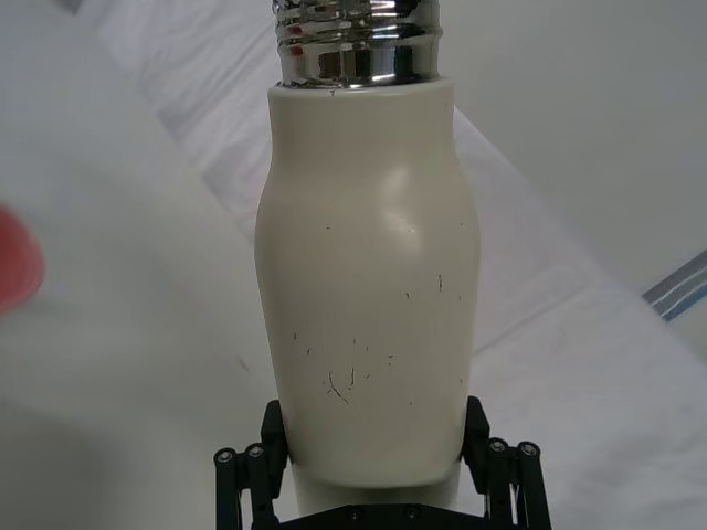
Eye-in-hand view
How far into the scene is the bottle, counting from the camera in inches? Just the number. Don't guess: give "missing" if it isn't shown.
4.2

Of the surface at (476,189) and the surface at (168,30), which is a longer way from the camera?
surface at (168,30)

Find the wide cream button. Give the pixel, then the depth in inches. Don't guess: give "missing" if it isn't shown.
missing

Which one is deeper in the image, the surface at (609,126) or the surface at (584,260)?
surface at (609,126)

